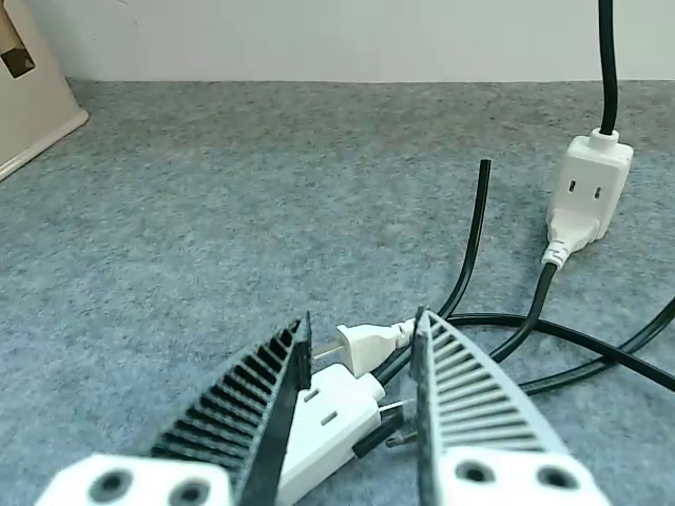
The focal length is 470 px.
If the camera's axes are x right, y down, z forward, what are the coordinates of the white plug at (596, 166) relative to the camera, in inches? (4.9, -1.6, 9.0)
